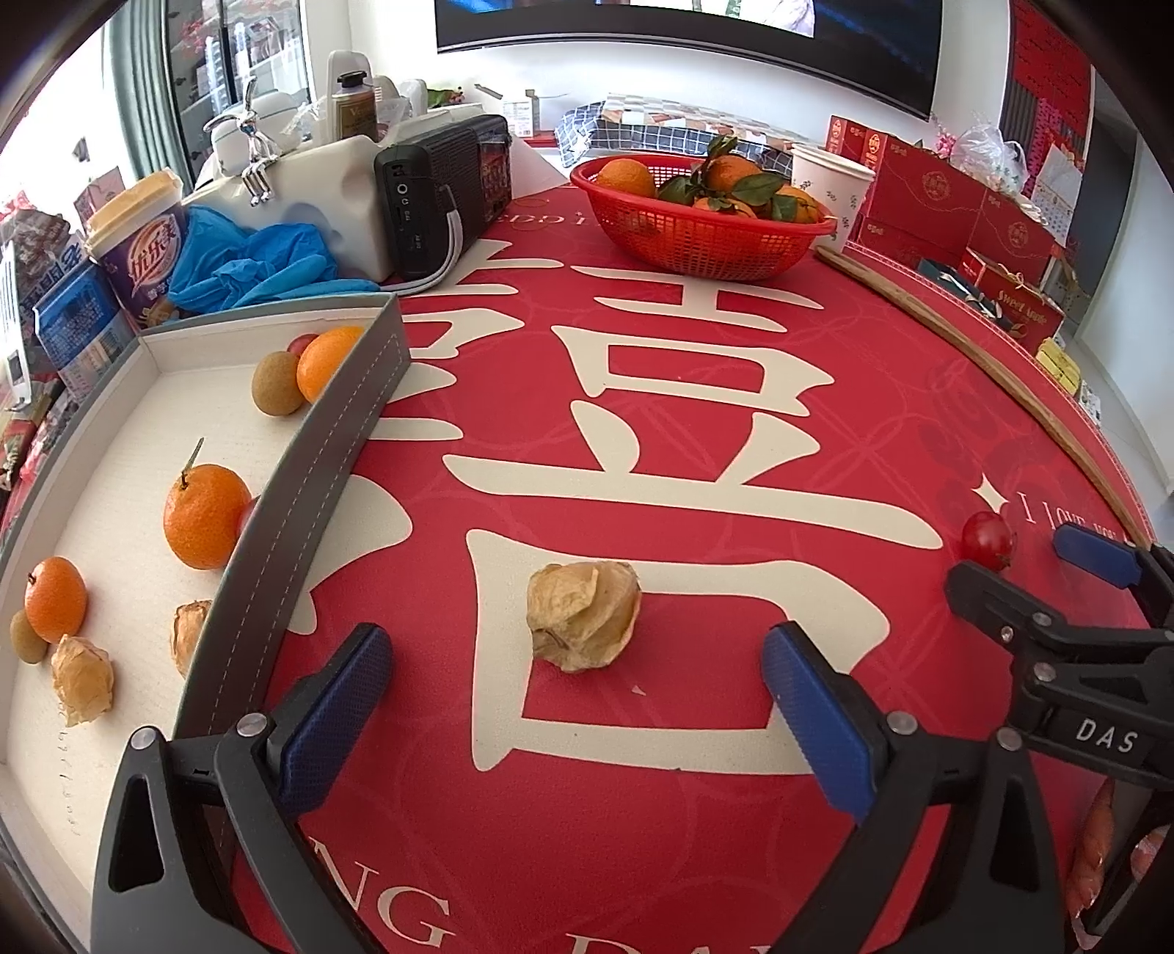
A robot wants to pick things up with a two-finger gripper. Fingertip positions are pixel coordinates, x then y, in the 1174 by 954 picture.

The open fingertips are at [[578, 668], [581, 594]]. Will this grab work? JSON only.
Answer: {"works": false, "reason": "too_narrow"}

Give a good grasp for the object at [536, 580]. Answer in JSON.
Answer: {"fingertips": [[488, 619], [672, 638]]}

